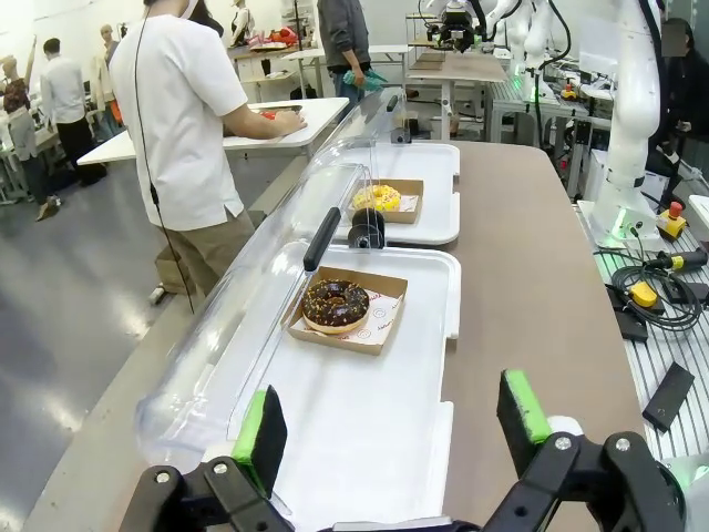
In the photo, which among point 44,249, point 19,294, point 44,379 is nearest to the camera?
point 44,379

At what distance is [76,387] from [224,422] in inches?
72.68

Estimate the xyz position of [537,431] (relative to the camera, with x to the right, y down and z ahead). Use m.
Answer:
(0.052, 0.045, 0.098)

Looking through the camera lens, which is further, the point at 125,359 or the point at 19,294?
the point at 19,294

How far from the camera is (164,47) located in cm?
74.4

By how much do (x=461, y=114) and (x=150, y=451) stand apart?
440.0 centimetres

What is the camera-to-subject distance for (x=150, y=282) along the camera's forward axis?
218.2cm

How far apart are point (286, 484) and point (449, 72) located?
7.376 ft

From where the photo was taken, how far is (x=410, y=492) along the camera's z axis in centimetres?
35.2

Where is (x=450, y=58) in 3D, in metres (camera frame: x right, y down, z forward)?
(0.684, -1.493, 2.497)

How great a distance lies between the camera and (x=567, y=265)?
0.62 metres

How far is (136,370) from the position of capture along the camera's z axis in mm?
1607

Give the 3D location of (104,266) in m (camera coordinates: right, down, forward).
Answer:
(-1.669, -0.029, 2.348)

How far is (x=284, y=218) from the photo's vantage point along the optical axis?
1.408 feet

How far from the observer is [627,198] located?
0.83m

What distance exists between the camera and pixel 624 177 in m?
0.81

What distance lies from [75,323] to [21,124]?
2412 millimetres

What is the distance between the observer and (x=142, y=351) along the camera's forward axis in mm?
1699

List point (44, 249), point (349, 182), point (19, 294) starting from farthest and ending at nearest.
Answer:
1. point (44, 249)
2. point (19, 294)
3. point (349, 182)

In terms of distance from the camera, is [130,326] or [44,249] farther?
[44,249]

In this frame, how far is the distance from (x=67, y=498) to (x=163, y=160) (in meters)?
1.31

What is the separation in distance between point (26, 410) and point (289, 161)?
2855 millimetres

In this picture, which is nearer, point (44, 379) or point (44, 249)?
point (44, 379)
